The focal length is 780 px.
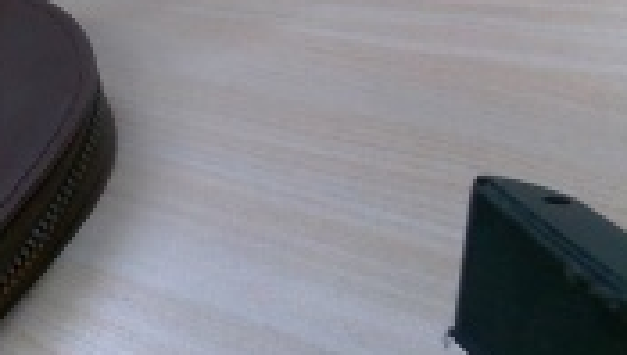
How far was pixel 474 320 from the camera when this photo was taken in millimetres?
102

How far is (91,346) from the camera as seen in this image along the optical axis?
16.3 cm

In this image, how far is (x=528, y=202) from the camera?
0.094 metres

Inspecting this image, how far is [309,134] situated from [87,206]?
56 mm

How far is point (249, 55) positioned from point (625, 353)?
0.146 metres

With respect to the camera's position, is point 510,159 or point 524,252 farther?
point 510,159

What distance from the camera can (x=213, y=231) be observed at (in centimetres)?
17.7

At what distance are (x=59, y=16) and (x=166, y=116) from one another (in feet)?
0.122

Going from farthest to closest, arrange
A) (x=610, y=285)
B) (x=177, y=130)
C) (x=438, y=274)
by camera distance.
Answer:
(x=177, y=130) > (x=438, y=274) > (x=610, y=285)

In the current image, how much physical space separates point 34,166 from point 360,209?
2.82 inches

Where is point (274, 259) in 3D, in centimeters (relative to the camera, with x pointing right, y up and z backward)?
(-0.9, -1.8, -17.1)

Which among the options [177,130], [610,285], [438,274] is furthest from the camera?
[177,130]

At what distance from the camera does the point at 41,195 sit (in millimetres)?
159

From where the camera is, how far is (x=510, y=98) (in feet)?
0.626

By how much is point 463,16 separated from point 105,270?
109 mm

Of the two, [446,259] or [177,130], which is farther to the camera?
[177,130]

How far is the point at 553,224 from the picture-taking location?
89 mm

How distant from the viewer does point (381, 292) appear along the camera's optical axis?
16.5 centimetres

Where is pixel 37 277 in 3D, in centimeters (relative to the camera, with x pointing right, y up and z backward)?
(-6.3, -2.3, -17.0)

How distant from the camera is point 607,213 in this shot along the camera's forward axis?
0.564 ft

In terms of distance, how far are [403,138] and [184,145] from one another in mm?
52

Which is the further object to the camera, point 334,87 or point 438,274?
point 334,87

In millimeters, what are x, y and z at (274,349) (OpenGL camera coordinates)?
(-9, -35, -160)
